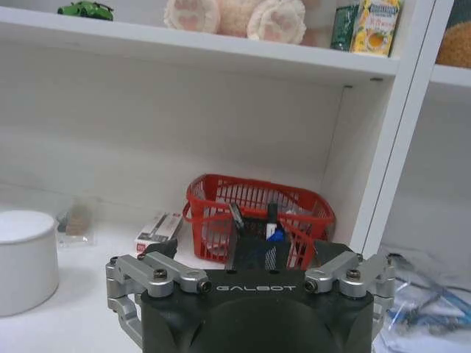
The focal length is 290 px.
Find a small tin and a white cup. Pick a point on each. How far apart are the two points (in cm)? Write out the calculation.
Small tin: at (375, 26), depth ≈ 34.3 cm
White cup: at (27, 253), depth ≈ 32.1 cm
Gap in the image plane ≈ 48.6 cm
Depth gap = 34.3 − 32.1 = 2.2 cm
Total distance = √(gap in the image plane² + depth gap²) = √(48.6² + 2.2²) = 48.6 cm
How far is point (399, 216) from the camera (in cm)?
60.6
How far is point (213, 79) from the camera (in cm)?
58.3
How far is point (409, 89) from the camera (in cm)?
32.9
